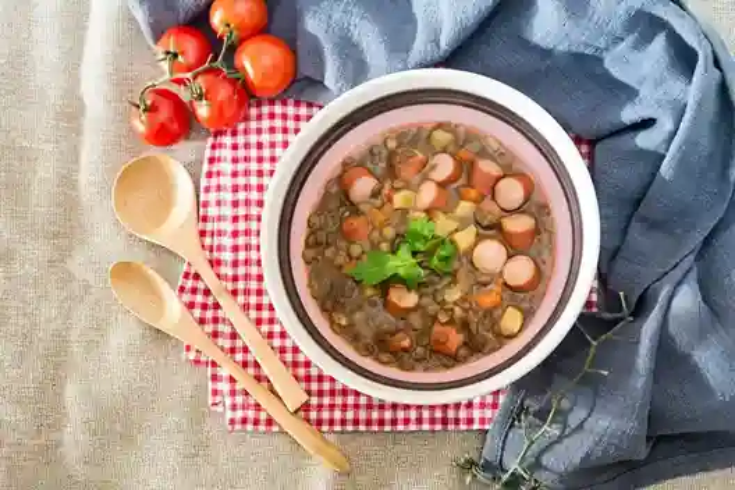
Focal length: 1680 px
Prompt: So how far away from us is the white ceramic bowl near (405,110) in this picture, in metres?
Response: Depth: 0.997 m.

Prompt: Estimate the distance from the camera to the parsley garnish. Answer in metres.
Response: Approximately 0.977 m.

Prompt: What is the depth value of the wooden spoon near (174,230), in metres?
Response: Depth: 1.045 m.

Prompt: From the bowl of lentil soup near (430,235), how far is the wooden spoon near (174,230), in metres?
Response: The distance is about 0.169 m.

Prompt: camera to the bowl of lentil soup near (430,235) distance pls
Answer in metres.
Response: I'd say 0.983 m.

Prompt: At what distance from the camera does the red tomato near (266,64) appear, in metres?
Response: Close to 1.035 m.

